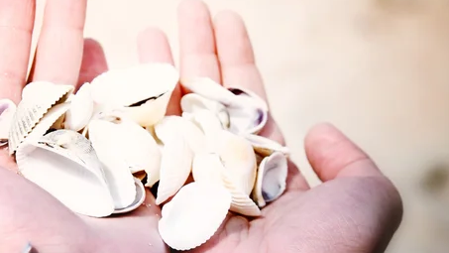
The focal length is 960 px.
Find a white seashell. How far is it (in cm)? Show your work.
Pixel: (64, 179)
Opposite edges: (18, 147), (112, 210)
Apparent size = sqrt((112 - 18)^2 + (210 - 147)^2) = 113 px
Physical size: about 5.0 cm
Depth = focal length * physical size / apparent size = 960 * 5.0 / 113 = 42.5 cm
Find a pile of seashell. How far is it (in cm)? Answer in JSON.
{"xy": [146, 147], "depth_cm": 45.4}
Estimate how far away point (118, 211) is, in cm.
42.7
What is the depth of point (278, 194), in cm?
46.8
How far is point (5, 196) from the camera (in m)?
0.383
